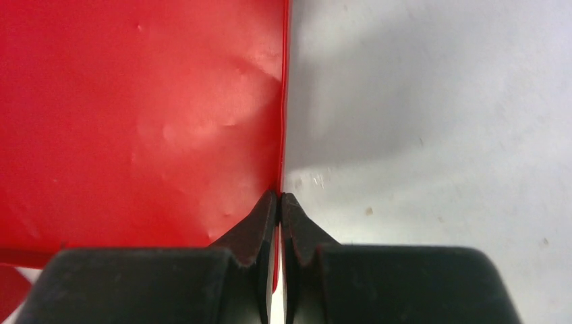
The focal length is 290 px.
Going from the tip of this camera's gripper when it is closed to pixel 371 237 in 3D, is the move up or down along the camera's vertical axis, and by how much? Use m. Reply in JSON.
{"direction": "down", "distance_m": 0.029}

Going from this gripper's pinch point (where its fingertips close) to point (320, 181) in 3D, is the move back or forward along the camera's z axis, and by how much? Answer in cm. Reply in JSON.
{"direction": "forward", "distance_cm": 1.9}

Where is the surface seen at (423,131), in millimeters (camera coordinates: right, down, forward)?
(72, -16, 150)

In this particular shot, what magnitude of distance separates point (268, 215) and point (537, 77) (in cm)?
13.9

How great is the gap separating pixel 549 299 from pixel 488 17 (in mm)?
185

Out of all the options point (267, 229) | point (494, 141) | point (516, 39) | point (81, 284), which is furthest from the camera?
point (494, 141)

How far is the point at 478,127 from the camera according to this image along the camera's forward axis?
0.146m

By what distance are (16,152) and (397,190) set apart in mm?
229

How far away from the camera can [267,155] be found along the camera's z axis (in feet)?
0.524

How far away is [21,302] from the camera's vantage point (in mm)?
224

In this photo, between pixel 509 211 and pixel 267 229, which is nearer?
pixel 267 229

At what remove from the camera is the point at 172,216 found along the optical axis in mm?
181

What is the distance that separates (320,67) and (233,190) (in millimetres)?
83

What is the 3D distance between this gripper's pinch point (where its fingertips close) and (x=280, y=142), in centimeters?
2.9

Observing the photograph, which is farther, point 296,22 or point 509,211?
point 509,211

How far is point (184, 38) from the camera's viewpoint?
0.459 ft

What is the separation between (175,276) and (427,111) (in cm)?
14.6

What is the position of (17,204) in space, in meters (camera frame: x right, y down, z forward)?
(-0.177, 0.028, 0.193)

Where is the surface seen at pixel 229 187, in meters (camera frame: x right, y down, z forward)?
(-0.032, 0.015, 0.170)

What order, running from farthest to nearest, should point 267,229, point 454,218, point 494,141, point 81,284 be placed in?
point 454,218 → point 494,141 → point 267,229 → point 81,284

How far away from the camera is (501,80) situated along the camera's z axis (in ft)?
0.446

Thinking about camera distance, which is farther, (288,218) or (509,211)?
(509,211)

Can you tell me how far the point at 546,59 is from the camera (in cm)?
13.1

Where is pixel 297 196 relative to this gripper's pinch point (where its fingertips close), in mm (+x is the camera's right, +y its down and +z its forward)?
(11, 3, 24)

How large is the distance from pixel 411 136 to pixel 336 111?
1.62 inches

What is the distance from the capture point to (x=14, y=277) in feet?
0.730

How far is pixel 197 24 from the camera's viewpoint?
137 millimetres
